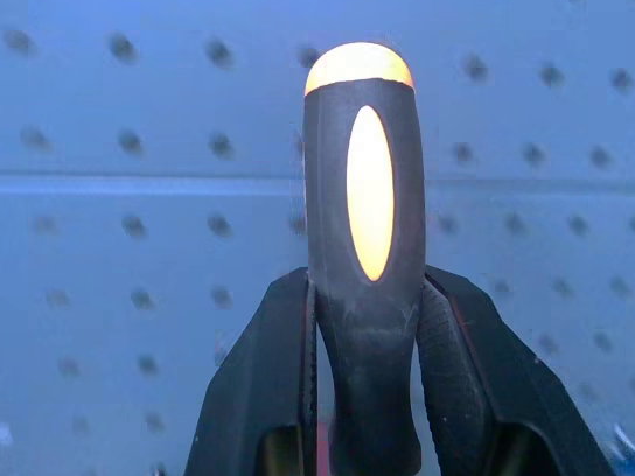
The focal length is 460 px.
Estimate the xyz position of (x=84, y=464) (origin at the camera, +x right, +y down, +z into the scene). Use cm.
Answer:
(-7.9, 7.7, 15.6)

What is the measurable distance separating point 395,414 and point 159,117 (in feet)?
0.323

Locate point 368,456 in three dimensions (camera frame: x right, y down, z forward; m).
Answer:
(0.009, 0.039, 0.081)

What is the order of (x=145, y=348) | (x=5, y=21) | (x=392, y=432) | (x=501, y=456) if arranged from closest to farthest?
1. (x=501, y=456)
2. (x=392, y=432)
3. (x=5, y=21)
4. (x=145, y=348)

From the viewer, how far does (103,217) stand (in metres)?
0.135

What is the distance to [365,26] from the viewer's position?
0.126 m

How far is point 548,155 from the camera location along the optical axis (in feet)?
0.465

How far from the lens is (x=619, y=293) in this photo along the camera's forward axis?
0.157m

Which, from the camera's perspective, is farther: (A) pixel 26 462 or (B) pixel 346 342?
(A) pixel 26 462

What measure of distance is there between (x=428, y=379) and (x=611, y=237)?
0.111 meters

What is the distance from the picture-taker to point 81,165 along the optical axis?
130 mm

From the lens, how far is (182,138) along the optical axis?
13.1 centimetres

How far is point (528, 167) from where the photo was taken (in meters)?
0.142

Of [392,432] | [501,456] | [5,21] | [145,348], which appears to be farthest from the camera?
[145,348]

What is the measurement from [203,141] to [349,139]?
62mm

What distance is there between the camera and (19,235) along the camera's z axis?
0.134 m

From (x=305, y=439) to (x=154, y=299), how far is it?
0.314 feet

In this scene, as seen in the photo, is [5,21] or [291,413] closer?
[291,413]

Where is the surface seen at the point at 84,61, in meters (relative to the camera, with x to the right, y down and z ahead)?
(-0.062, -0.047, 0.123)

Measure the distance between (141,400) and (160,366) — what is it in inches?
0.56

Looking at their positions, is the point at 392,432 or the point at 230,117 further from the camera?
the point at 230,117

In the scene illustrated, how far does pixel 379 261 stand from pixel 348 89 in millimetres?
32

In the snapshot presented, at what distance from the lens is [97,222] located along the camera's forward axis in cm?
13.5
